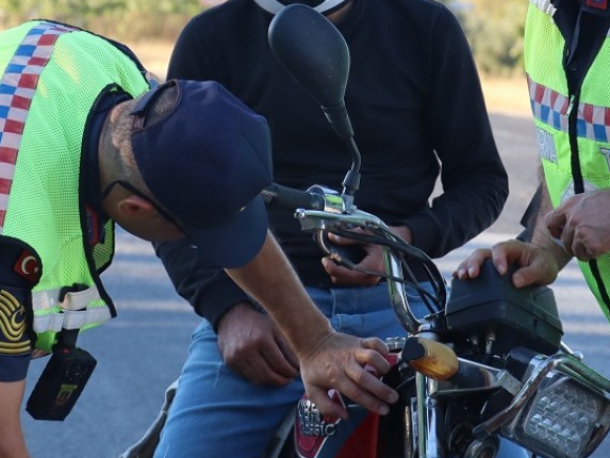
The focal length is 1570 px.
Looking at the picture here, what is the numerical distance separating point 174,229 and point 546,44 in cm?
105

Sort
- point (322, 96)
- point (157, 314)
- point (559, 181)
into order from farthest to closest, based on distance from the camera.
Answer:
point (157, 314), point (559, 181), point (322, 96)

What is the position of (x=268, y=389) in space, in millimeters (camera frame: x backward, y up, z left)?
(-3412, -346, 78)

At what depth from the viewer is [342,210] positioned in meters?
2.73

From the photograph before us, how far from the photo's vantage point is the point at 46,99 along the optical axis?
2613mm

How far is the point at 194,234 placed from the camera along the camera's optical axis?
8.53 ft

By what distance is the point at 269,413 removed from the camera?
341cm

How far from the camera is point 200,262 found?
3.60m

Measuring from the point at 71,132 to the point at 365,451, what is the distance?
0.85 meters

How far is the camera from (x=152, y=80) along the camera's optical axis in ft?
9.61

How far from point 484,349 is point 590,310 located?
20.0ft

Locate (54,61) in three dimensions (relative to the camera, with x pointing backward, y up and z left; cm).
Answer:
(-270, 29, 43)

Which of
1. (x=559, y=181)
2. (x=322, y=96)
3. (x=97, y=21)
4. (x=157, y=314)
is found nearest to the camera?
(x=322, y=96)

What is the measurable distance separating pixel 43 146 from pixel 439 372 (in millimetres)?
774

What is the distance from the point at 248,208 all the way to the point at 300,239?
95cm

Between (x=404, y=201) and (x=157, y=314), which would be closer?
(x=404, y=201)

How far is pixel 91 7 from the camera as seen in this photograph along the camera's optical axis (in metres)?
55.3

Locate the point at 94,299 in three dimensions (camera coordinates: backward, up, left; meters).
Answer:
(-2.71, -0.12, 0.36)

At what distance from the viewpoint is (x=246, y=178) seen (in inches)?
98.9

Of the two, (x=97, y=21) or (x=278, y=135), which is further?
(x=97, y=21)

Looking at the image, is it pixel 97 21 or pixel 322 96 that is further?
pixel 97 21

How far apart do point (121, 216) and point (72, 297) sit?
0.55 ft

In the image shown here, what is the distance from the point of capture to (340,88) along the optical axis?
268 cm
